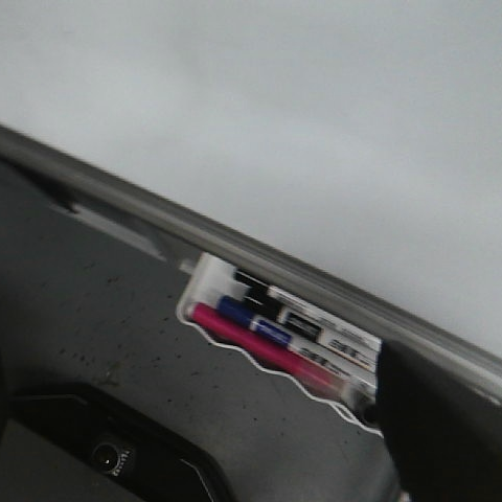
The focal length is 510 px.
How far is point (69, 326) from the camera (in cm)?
112.2
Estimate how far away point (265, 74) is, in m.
0.22
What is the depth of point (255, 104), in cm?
22.4
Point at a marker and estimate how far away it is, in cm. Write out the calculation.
Location: (303, 370)
Edges: (192, 307), (341, 393)
Span in the image = √((341 - 192)² + (393 - 307)²) = 172 px
True span ≈ 12.9 cm
Distance = focal length × true span / span in the image = 510 × 12.9 / 172 = 38.2 cm
